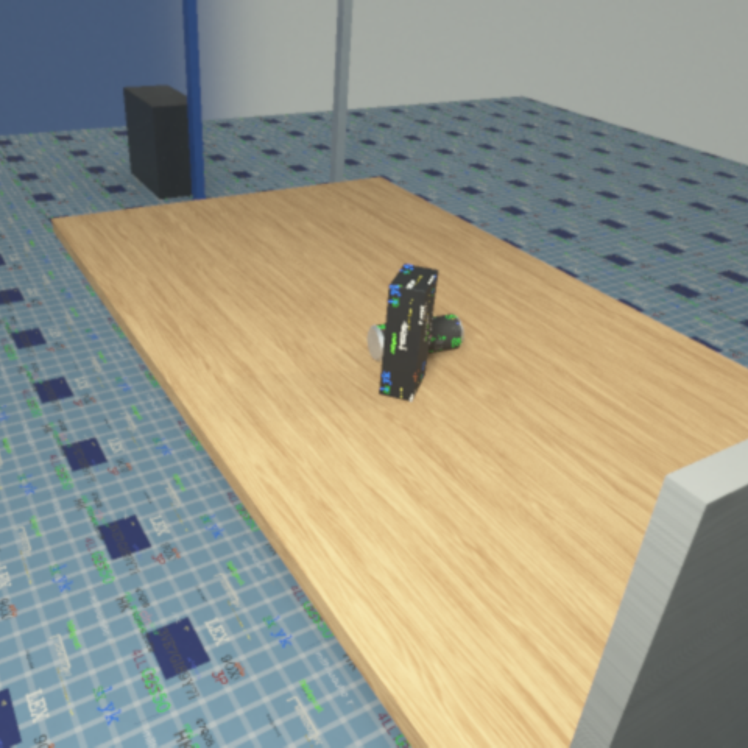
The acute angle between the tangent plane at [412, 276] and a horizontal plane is 0 deg.
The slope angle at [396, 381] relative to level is 90 deg.
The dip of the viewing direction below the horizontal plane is 31 deg.
